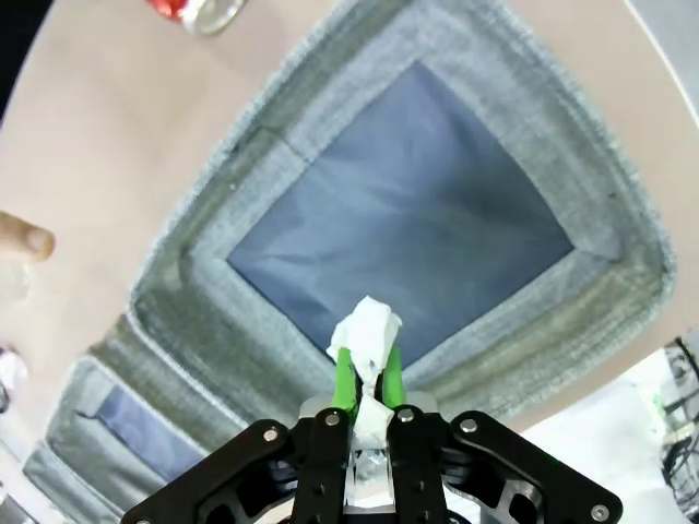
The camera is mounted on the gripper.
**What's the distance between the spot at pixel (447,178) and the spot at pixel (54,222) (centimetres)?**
39.2 cm

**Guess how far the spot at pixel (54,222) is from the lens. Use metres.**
0.344 m

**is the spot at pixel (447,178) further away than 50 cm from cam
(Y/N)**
N

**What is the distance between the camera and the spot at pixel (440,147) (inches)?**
9.4 in

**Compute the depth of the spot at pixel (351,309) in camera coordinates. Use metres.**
0.298 m

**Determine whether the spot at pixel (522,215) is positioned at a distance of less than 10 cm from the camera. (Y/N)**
N

